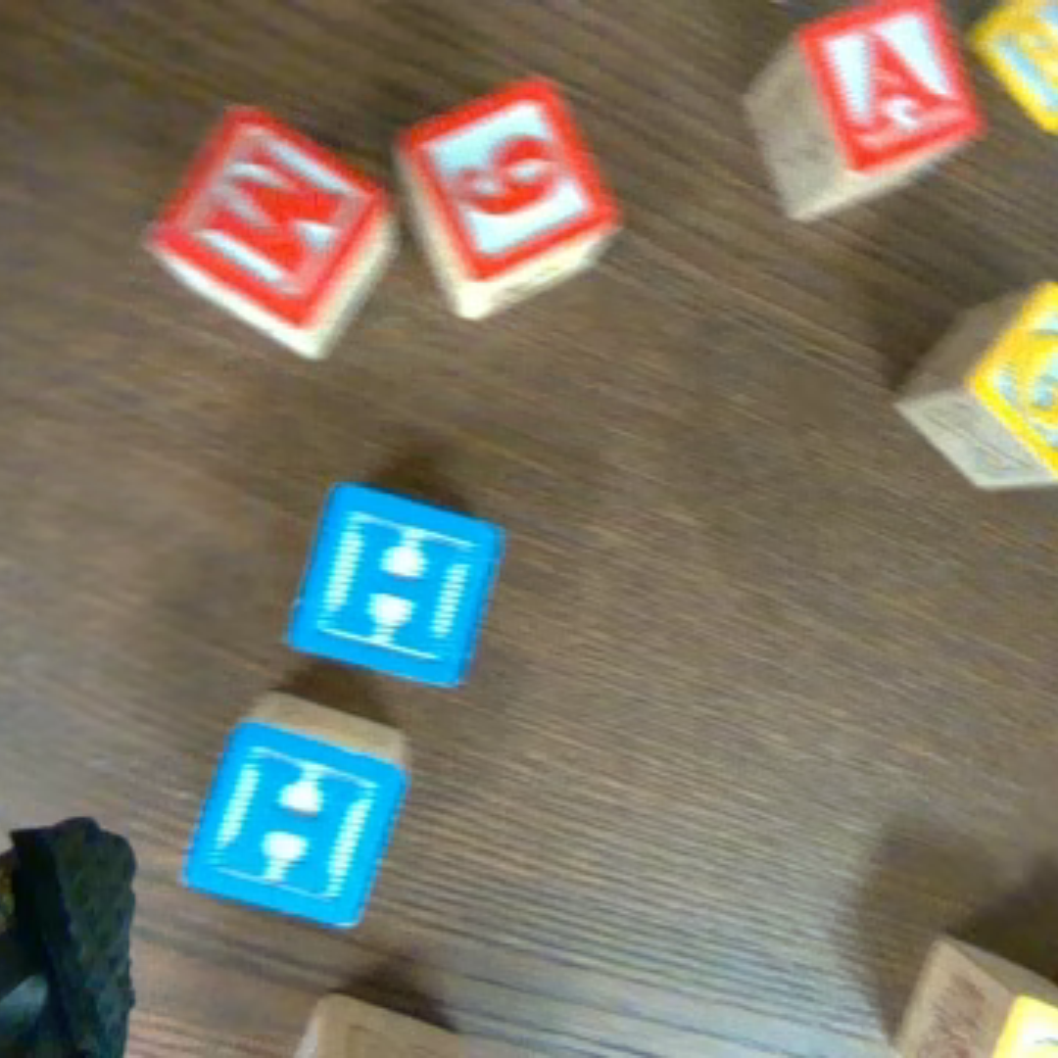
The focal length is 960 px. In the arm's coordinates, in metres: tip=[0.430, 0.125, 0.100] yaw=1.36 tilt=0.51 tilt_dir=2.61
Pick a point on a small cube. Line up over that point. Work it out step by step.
Small cube: pixel (301, 806)
Where the gripper would land: (503, 702)
Gap right in the picture: about -0.037 m
Gap up in the picture: about -0.013 m
Picture right, in the arm's axes = (cos(yaw), sin(yaw)) = (cos(1.36), sin(1.36)) = (0.209, 0.978)
Picture up, in the arm's axes = (-sin(yaw), cos(yaw)) = (-0.978, 0.209)
Move = gap right * picture right + gap up * picture up = -0.037 * (0.209, 0.978) + (-0.013) * (-0.978, 0.209) = (0.005, -0.039) m
New position = tip + move = (0.430, 0.125) + (0.005, -0.039) = (0.435, 0.086) m
Length of the move = sqrt(0.005^2 + (-0.039)^2) = 0.039 m
Lined up before the move (within 0.02 m)? 0.039 >= 0.02, so no
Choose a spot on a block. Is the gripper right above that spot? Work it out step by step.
Block: pixel (277, 230)
Where the gripper would land: (503, 702)
Gap right in the picture: about -0.043 m
Gap up in the picture: about 0.087 m
Picture right, in the arm's axes = (cos(yaw), sin(yaw)) = (cos(1.36), sin(1.36)) = (0.209, 0.978)
Picture up, in the arm's axes = (-sin(yaw), cos(yaw)) = (-0.978, 0.209)
Move = gap right * picture right + gap up * picture up = -0.043 * (0.209, 0.978) + 0.087 * (-0.978, 0.209) = (-0.094, -0.024) m
New position = tip + move = (0.430, 0.125) + (-0.094, -0.024) = (0.336, 0.101) m
Length of the move = sqrt((-0.094)^2 + (-0.024)^2) = 0.097 m
Lined up (within 0.02 m)? 0.097 >= 0.02, so no
